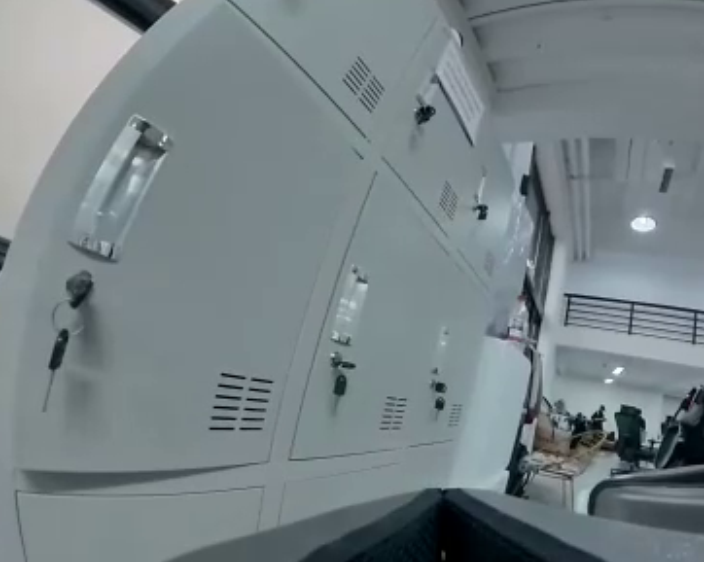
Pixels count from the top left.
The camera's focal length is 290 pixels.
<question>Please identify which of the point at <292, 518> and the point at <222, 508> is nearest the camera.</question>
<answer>Looks like the point at <222, 508>.</answer>
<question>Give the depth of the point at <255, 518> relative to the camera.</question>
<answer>I'd say 29.3 centimeters.</answer>
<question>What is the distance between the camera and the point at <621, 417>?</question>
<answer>Somewhere near 265.4 centimeters.</answer>
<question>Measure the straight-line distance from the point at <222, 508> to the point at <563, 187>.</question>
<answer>approx 572.9 centimeters</answer>
